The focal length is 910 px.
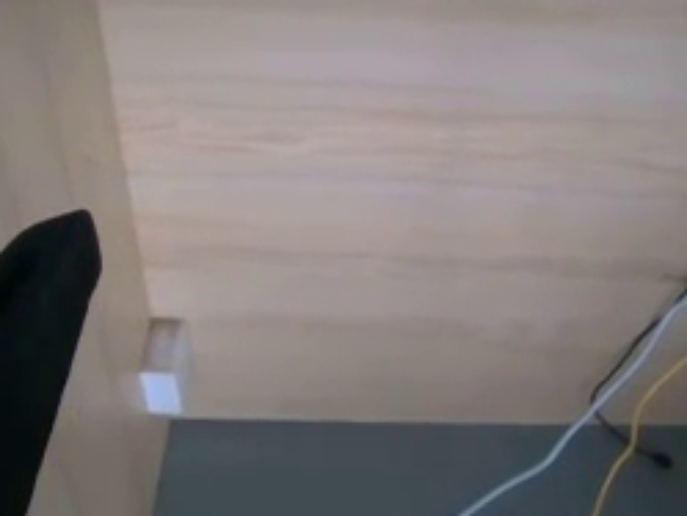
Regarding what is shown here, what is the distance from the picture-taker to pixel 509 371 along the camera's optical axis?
1.215 metres

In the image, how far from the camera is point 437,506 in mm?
1204

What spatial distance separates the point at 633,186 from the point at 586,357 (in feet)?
0.960

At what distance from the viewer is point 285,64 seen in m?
0.879

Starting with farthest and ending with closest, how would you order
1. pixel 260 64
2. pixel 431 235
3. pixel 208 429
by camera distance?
pixel 208 429 → pixel 431 235 → pixel 260 64

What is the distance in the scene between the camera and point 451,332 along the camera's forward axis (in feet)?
3.796

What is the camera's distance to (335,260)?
1.065 metres

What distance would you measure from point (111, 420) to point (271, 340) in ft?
0.855

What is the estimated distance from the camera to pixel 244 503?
47.43 inches

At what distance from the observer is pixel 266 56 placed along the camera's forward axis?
871 mm

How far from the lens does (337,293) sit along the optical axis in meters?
1.105

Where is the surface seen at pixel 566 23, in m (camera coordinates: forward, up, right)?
(0.846, 0.215, 0.207)

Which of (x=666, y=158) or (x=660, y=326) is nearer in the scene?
(x=666, y=158)

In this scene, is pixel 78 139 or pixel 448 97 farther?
pixel 448 97

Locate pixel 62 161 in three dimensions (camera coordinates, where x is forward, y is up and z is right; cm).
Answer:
(74.1, 7.5, -21.9)

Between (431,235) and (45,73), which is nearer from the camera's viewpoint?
(45,73)

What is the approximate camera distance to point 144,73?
0.884m

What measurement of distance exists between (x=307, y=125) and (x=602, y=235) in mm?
362

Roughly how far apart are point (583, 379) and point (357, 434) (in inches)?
12.49

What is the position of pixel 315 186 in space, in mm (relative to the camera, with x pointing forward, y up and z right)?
(985, 74, -27)

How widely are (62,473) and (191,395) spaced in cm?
47.2

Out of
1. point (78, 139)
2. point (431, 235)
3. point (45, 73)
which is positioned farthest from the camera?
point (431, 235)

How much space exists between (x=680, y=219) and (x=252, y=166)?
1.559 ft
